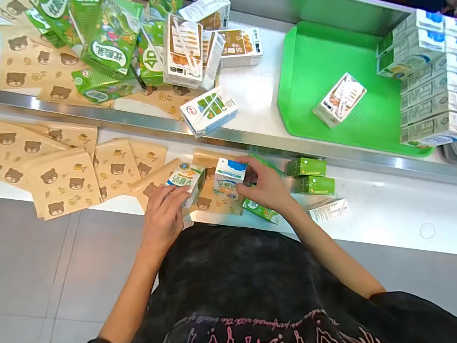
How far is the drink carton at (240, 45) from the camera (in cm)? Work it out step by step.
Endpoints: (221, 53), (262, 53)
Physical size ≈ 9.4 cm
Size in the image = 262 - 221 = 41 px
Focal length ≈ 210 px
Distance from the camera = focal length · physical size / size in the image = 210 · 9.4 / 41 = 48.1 cm
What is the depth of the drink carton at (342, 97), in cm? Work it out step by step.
Endpoints: (357, 81), (322, 121)
Physical size ≈ 12.3 cm
Size in the image = √((357 - 322)² + (121 - 81)²) = 53 px
Distance from the camera = focal length · physical size / size in the image = 210 · 12.3 / 53 = 48.7 cm
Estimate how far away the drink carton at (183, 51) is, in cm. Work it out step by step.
Endpoints: (182, 18), (181, 86)
Physical size ≈ 12.7 cm
Size in the image = √((182 - 181)² + (86 - 18)²) = 68 px
Distance from the camera = focal length · physical size / size in the image = 210 · 12.7 / 68 = 39.2 cm
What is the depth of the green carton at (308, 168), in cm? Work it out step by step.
Endpoints: (284, 167), (326, 167)
Physical size ≈ 10.7 cm
Size in the image = 326 - 284 = 42 px
Distance from the camera = focal length · physical size / size in the image = 210 · 10.7 / 42 = 53.5 cm
